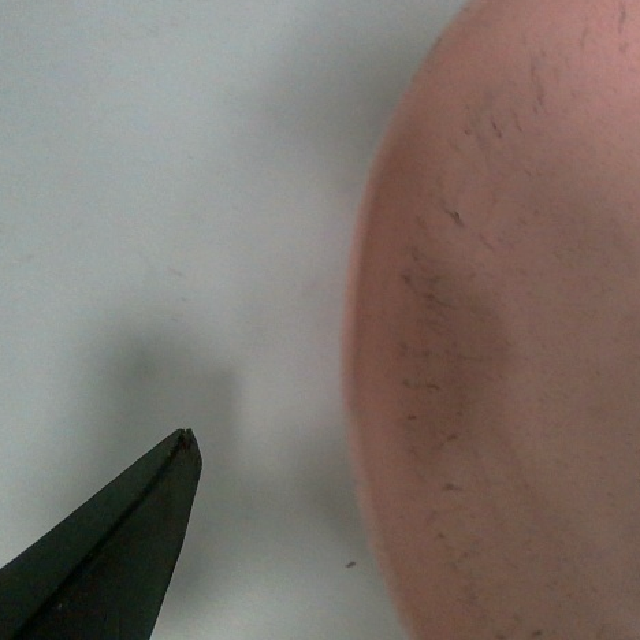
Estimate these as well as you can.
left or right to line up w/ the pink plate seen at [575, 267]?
right
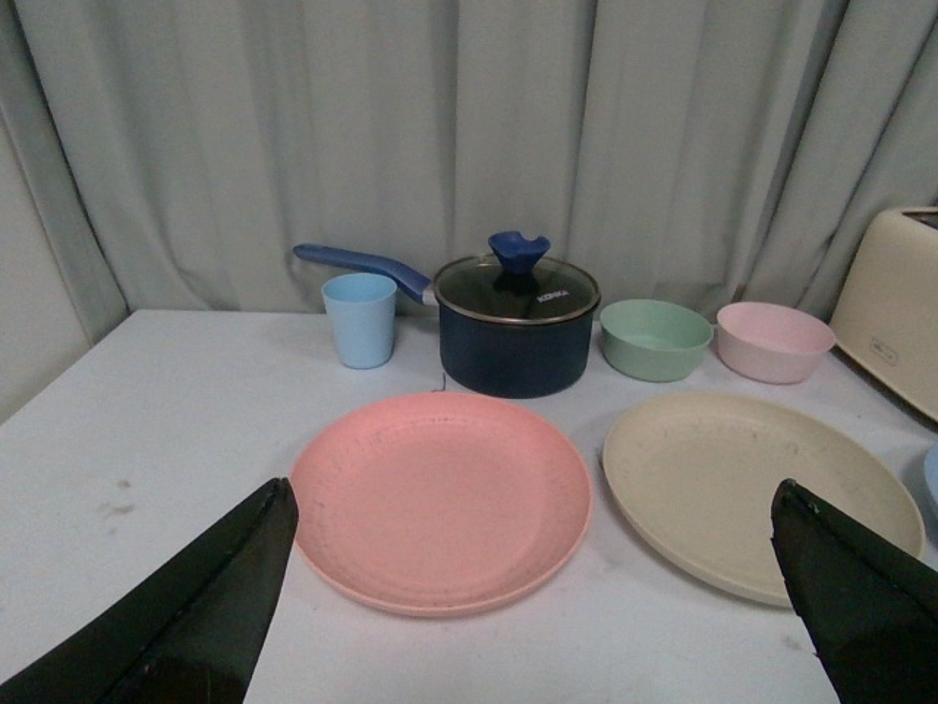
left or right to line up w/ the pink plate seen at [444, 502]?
left
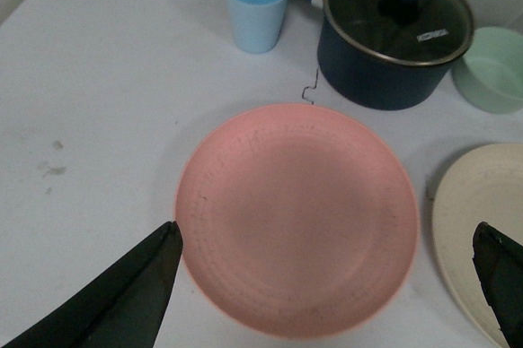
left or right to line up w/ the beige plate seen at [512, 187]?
right
